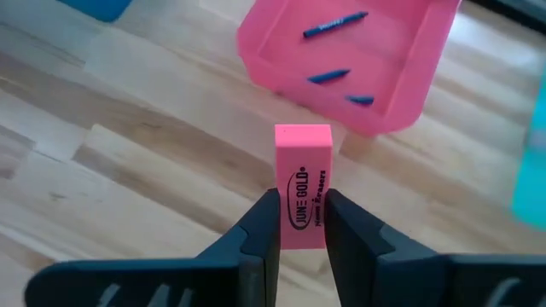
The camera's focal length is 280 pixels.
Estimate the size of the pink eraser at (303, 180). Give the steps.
Actual span ≈ 4.9 cm
Opposite edges: (303, 124), (303, 248)
Apparent span = 248 - 124 = 124 px
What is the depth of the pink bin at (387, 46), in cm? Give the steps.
Actual span ≈ 23.3 cm
Opposite edges: (246, 67), (435, 67)
Apparent span = 435 - 246 = 189 px
Depth = focal length * actual span / apparent span = 280 * 23.3 / 189 = 34.5 cm
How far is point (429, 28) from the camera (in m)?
0.356
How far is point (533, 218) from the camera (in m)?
0.314
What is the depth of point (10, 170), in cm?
27.7
